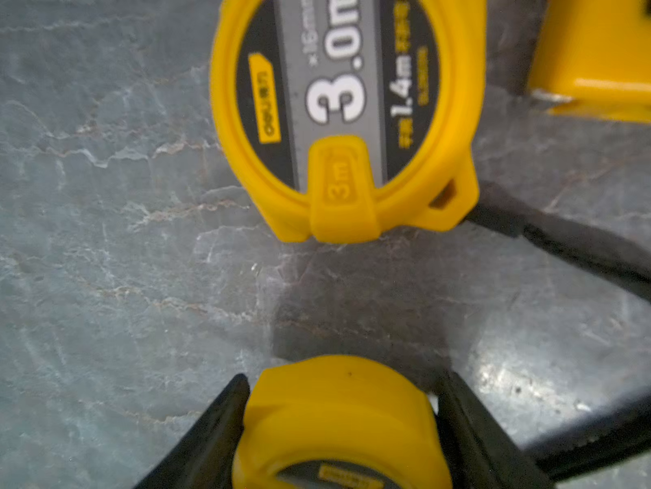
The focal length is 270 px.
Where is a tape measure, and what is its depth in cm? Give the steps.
Pixel: (347, 85)
Edge pixels: (215, 121), (477, 121)
Apparent span = 477 - 215 = 262 px
Actual span ≈ 5.4 cm
Distance = focal length * actual span / apparent span = 270 * 5.4 / 262 = 5.6 cm
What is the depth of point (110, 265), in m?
0.12
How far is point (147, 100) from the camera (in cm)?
9.6
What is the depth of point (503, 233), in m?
0.08
